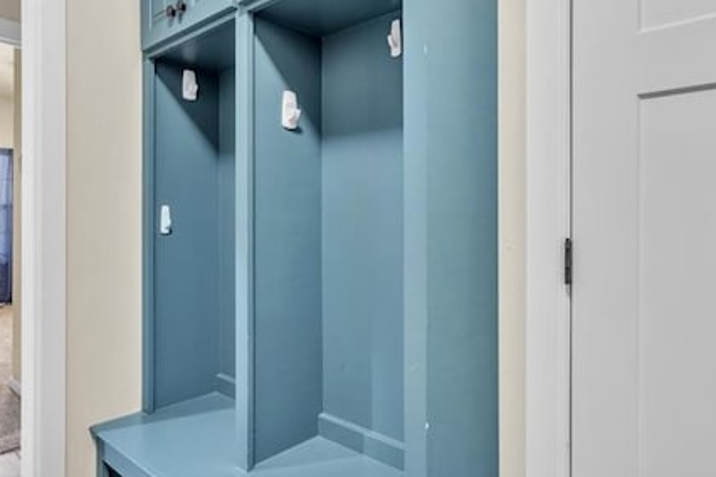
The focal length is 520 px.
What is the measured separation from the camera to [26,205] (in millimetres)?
1539

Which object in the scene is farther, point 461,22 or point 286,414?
point 286,414

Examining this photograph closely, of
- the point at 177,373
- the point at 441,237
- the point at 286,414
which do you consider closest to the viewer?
the point at 441,237

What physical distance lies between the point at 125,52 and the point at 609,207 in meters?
1.54

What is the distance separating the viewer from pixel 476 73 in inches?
43.7

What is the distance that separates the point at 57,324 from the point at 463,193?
1.26 metres

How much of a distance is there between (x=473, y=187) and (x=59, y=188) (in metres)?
1.23

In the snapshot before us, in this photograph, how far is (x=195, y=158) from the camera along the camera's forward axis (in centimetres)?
183

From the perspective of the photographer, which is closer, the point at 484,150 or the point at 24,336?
the point at 484,150

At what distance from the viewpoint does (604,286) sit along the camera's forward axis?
103 cm

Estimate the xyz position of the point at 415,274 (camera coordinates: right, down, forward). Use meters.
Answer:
(0.11, 0.07, 1.00)

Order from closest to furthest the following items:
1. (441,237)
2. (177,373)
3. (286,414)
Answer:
(441,237)
(286,414)
(177,373)

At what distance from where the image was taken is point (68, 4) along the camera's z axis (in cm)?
154

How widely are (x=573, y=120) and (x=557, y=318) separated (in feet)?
1.35

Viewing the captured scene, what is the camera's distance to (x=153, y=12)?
164 centimetres

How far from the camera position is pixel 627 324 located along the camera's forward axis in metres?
1.01

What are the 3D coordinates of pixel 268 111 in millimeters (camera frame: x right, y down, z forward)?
(-243, -343, 1370)

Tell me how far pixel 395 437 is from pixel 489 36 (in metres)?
1.04

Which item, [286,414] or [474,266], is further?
[286,414]

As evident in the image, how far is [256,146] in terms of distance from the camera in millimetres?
1348

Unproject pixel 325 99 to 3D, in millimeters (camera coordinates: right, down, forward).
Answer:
(-99, -416, 1525)

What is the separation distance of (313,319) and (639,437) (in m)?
0.85

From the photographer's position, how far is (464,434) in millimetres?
1106
